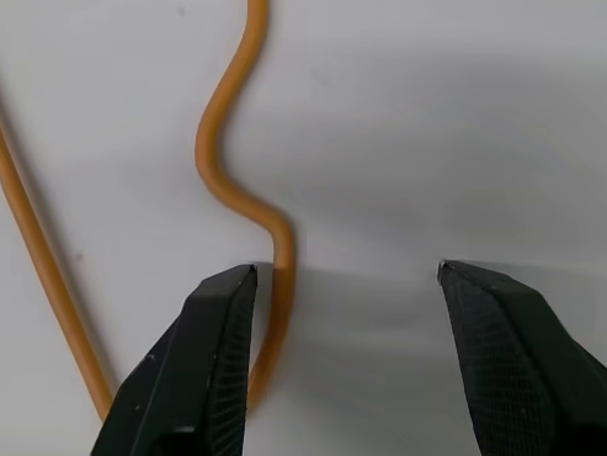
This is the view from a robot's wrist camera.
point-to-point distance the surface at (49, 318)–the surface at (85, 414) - 25 millimetres
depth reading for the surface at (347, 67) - 109 millimetres
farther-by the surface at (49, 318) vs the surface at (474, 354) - 32 millimetres
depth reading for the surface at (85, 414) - 114 millimetres
